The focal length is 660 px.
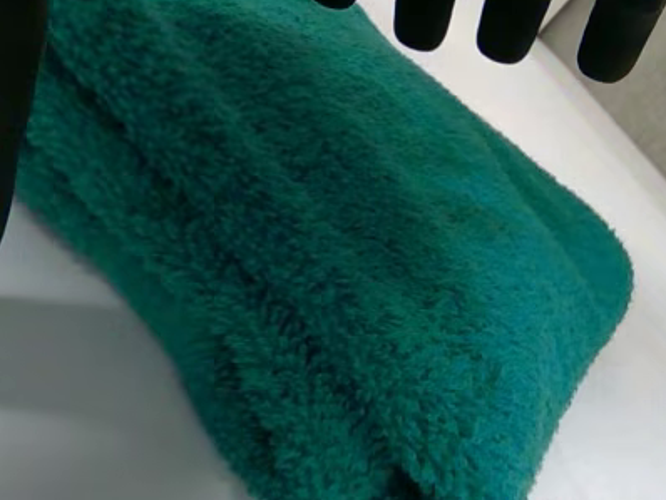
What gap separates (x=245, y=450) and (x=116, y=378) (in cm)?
3.2

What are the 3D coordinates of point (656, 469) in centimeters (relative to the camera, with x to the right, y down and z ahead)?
(12.2, 8.2, 25.0)

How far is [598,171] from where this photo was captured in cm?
54.0

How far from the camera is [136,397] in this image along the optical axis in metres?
0.142

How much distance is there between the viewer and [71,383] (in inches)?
5.31

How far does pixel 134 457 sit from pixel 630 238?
0.406 metres

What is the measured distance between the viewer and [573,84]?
825 mm

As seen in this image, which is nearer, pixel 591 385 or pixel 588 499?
pixel 588 499

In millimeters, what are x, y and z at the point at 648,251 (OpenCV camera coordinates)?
(218, 1, 460)

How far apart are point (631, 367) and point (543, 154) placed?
0.204 metres

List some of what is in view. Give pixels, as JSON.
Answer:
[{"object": "folded towel", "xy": [338, 273]}]

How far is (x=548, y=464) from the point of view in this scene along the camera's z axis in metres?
0.210

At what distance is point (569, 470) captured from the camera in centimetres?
21.5

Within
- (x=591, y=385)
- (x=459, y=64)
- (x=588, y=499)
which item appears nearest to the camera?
(x=588, y=499)

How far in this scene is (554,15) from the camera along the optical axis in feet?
3.023

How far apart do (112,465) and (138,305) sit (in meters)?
0.041

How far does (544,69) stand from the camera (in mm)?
762
